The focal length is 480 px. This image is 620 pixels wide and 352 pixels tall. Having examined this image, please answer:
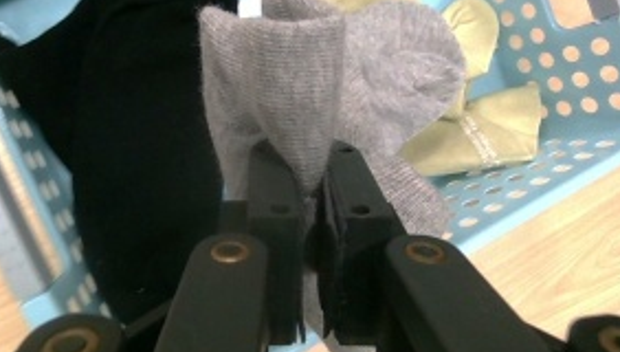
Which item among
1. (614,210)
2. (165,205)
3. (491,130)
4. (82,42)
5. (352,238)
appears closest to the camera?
(352,238)

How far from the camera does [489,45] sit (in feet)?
0.95

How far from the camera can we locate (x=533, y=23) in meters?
0.28

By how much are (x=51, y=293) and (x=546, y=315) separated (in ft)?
1.03

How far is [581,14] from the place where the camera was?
0.34 metres

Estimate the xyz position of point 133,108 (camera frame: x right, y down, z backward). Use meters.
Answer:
(-0.088, -0.033, -0.227)

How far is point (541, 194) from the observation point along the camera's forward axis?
0.764 ft

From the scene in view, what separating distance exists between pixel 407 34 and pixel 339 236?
21.9 cm

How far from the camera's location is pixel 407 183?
0.507ft

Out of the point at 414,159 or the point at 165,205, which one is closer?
the point at 165,205

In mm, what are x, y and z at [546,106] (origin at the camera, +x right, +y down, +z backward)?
(139, -42, -298)

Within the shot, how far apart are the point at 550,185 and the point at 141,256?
7.80 inches

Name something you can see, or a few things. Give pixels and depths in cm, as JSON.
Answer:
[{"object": "grey sock", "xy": [326, 89], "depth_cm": 9.3}, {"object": "yellowish sock", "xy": [471, 117], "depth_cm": 28.5}]

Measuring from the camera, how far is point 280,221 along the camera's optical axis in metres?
0.08

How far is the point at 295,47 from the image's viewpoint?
8.8cm

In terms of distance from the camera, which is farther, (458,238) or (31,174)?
(458,238)

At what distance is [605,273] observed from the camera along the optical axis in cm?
36.2
